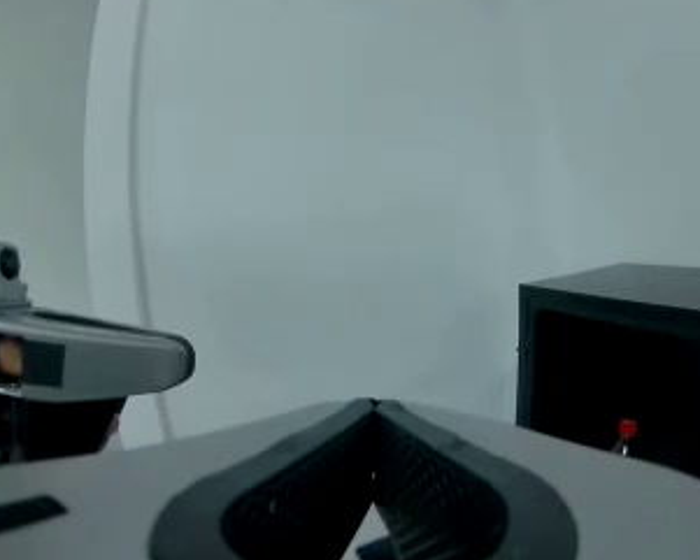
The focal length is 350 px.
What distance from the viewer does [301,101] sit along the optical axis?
728mm

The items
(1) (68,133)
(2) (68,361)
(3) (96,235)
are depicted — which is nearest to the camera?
(2) (68,361)

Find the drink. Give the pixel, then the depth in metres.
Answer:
[626,435], 0.444 metres

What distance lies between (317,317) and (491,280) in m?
0.502

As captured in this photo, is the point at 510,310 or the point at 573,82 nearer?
the point at 573,82

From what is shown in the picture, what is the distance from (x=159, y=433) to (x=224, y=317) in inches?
11.68

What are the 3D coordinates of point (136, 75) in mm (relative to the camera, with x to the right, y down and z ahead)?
(-460, -414, 610)

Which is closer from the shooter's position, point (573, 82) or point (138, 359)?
point (138, 359)

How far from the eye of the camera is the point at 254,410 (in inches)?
30.27

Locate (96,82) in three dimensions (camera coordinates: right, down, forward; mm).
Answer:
(-533, -388, 578)

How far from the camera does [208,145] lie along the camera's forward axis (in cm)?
68.3

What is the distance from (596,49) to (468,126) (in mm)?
385

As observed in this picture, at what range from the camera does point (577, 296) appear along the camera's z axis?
1.480 feet

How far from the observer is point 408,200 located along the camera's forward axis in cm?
83.4

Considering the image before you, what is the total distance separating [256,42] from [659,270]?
97.5 cm

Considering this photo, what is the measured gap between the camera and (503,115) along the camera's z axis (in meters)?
0.869

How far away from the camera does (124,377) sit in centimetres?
15.4

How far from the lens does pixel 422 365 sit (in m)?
0.896
